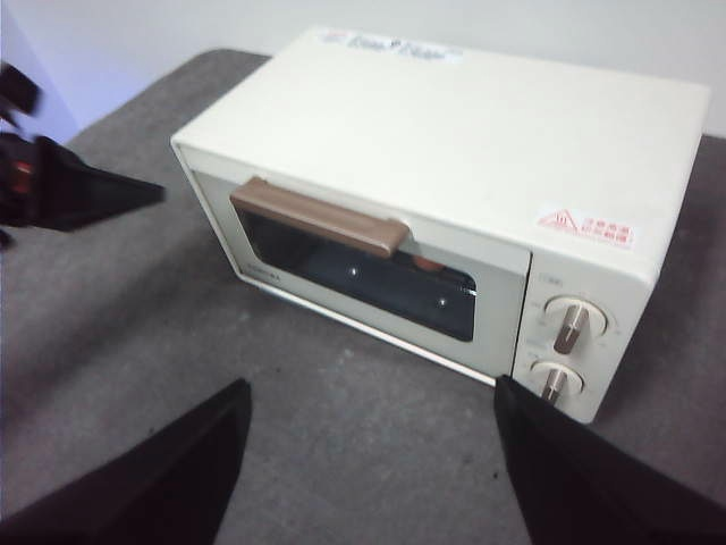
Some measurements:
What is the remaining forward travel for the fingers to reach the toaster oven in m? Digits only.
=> 0.211
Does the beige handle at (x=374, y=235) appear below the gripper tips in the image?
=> no
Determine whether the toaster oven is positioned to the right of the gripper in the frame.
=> yes
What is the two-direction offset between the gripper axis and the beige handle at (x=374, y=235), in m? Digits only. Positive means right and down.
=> 0.001, 0.027
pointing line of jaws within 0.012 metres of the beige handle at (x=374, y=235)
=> no
